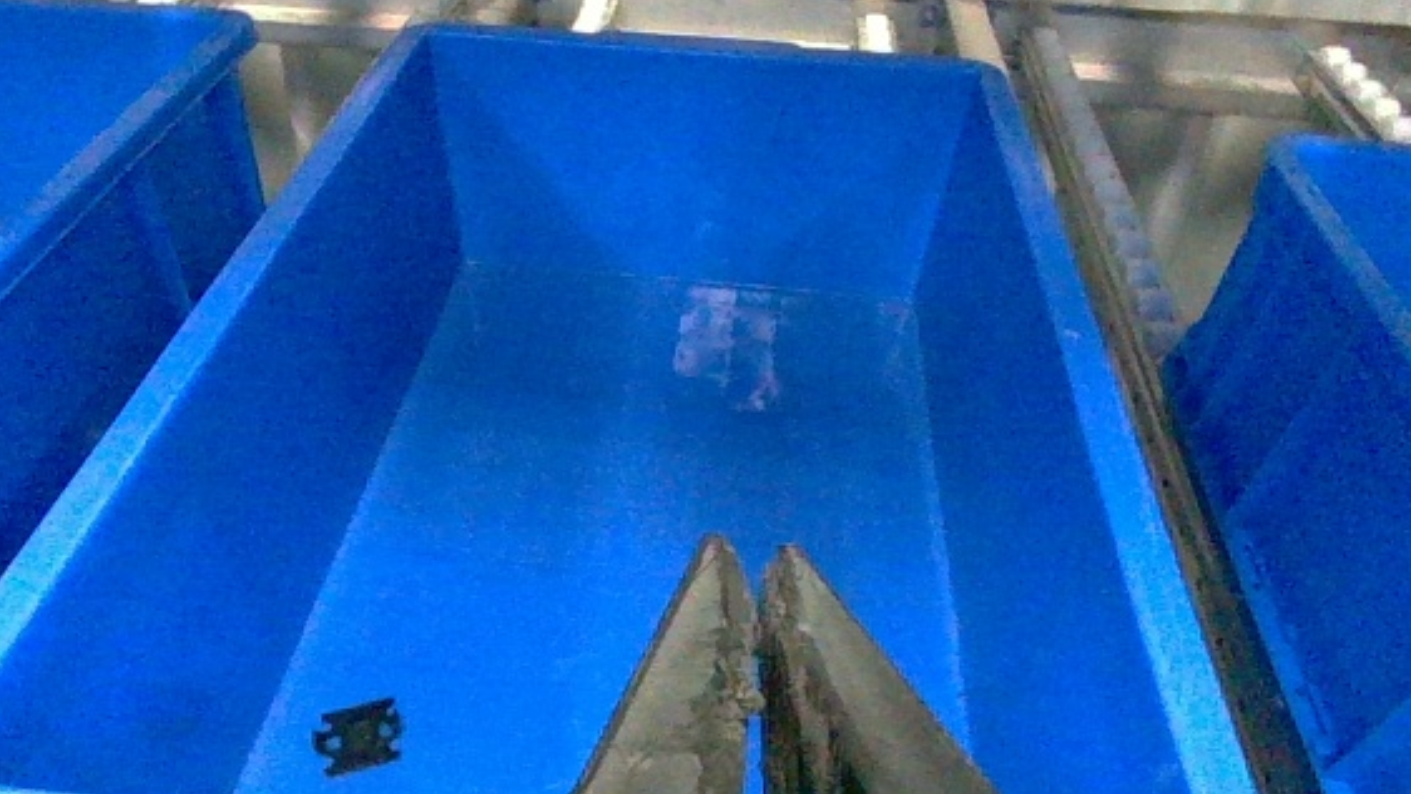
Let me know the depth of the deep blue crate. A rough figure will do. -> Approx. 35 cm
Tell me how wide the small black clip is. A rough figure will do. -> Approx. 4 cm
I want to know how far the small black clip is from the camera. A rough figure will do. -> Approx. 43 cm
